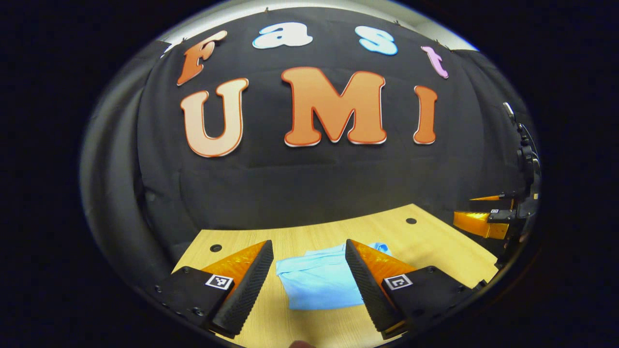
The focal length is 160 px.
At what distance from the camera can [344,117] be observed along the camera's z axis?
0.450m

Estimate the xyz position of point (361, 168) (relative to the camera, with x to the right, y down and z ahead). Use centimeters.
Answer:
(19.6, -3.2, 55.1)

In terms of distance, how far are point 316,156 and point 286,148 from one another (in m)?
0.105

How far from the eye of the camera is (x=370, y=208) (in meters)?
0.658

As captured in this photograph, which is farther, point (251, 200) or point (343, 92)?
point (251, 200)

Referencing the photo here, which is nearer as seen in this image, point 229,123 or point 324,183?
point 229,123

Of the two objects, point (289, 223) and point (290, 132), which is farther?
point (289, 223)

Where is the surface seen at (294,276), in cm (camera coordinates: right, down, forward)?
(-4.0, 32.5, 35.4)

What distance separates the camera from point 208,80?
0.334 meters

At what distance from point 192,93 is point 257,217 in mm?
616

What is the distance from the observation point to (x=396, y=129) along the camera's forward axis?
1.604ft

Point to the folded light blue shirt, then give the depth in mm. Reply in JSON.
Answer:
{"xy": [321, 282], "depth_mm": 330}

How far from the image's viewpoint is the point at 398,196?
2.123 ft

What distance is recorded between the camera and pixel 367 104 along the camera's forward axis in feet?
1.420

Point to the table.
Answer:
[435,241]

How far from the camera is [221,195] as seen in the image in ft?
1.762

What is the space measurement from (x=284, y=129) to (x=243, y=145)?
14.5 cm

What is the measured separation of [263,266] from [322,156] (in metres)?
0.443

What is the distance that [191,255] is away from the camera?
403mm
